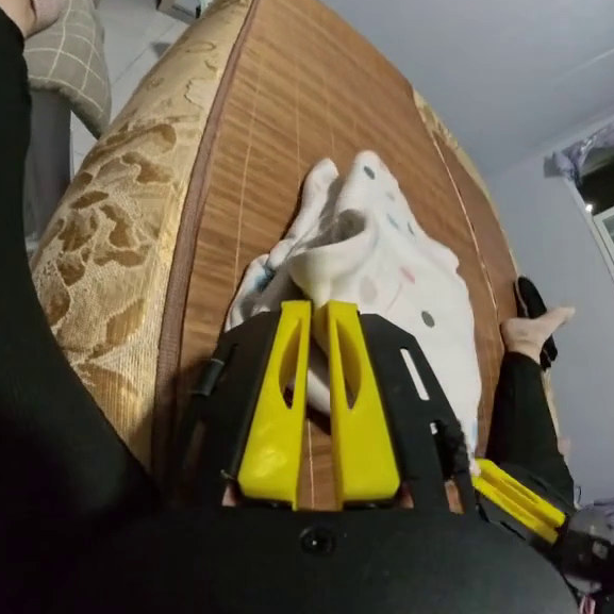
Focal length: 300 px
please estimate depth for the spot at pixel (560,286) Answer: 206.0 centimeters
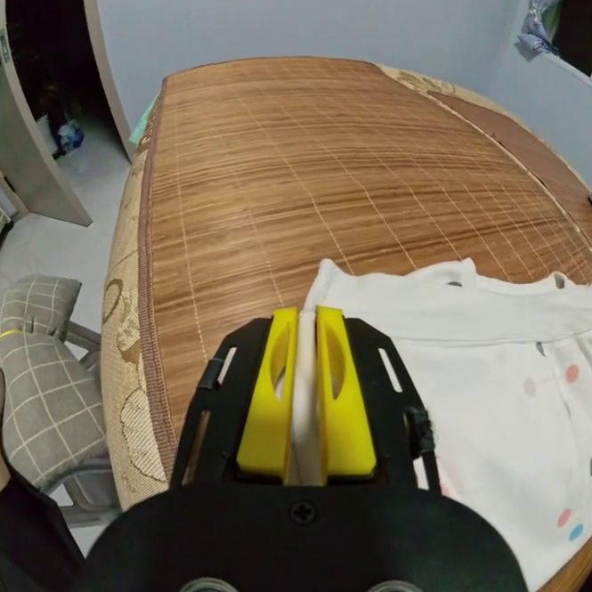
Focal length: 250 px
please estimate depth for the spot at pixel (504,239) Answer: 31.9 centimeters
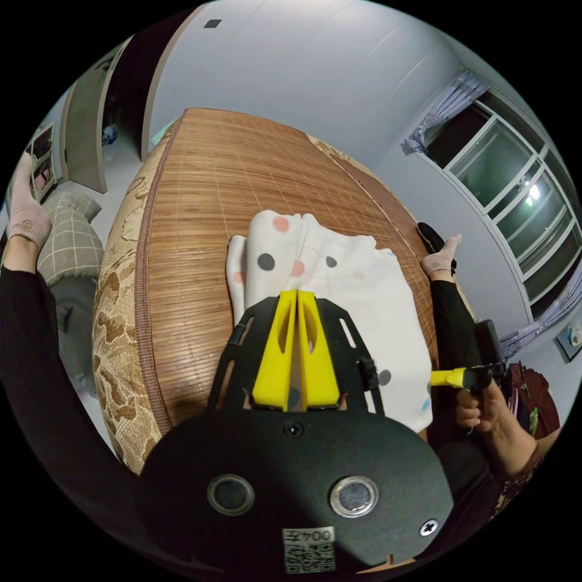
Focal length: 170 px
please estimate depth for the spot at pixel (199,203) Answer: 25.1 centimeters
